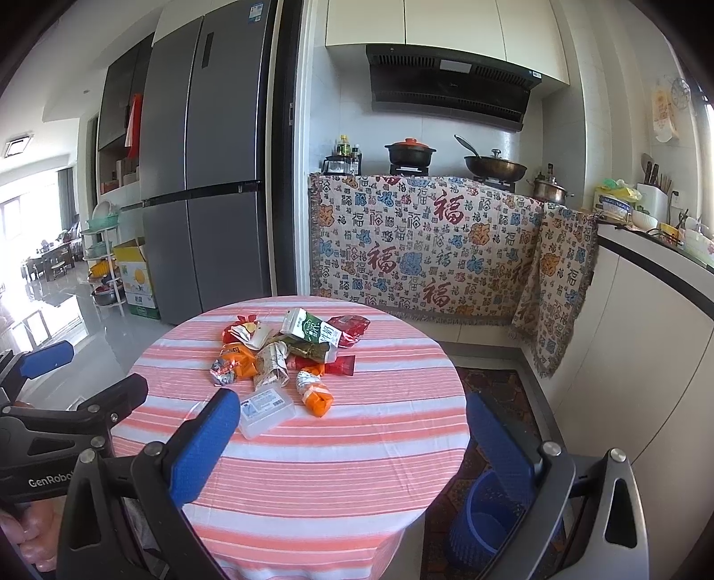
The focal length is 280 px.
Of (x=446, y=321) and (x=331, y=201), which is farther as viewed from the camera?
(x=446, y=321)

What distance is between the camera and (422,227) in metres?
0.992

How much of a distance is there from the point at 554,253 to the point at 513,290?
0.264 metres

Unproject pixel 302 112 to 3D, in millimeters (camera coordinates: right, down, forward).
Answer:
(-192, -751, 844)

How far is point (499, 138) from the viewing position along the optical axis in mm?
1198

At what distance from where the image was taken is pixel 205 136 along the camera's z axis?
91.3cm

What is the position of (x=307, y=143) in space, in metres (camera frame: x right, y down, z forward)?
(-0.177, -0.645, 0.925)

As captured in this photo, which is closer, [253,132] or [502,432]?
[502,432]

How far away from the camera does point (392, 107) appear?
1.205 metres

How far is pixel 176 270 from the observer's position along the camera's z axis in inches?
50.05

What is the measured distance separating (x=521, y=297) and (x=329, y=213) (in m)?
0.857

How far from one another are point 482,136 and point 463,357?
124.4 centimetres

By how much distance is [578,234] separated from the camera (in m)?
0.669

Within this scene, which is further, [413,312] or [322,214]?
[413,312]

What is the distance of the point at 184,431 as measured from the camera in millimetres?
80

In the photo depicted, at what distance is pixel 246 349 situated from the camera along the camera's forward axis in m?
0.496

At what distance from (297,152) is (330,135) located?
377 mm

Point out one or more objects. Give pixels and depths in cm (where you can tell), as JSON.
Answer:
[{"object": "blue mesh bin", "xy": [484, 518]}, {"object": "pink-and-white striped cloth", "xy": [339, 460], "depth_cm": 33.2}, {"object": "orange packet", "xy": [315, 395], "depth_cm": 41.1}, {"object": "green-and-white carton", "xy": [310, 328], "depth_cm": 48.6}, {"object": "clear plastic box", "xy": [267, 409]}, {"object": "patterned rug", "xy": [496, 384], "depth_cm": 109.0}]
